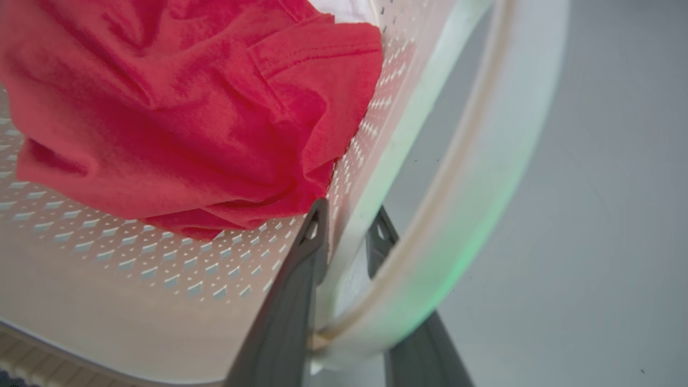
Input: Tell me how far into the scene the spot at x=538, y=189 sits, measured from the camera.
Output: 23.5 centimetres.
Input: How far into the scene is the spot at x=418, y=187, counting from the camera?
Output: 23.6 centimetres.
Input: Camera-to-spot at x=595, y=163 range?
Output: 22.5 centimetres.
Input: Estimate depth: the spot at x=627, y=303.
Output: 24.5 centimetres.
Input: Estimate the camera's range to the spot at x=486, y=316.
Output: 23.9 centimetres.
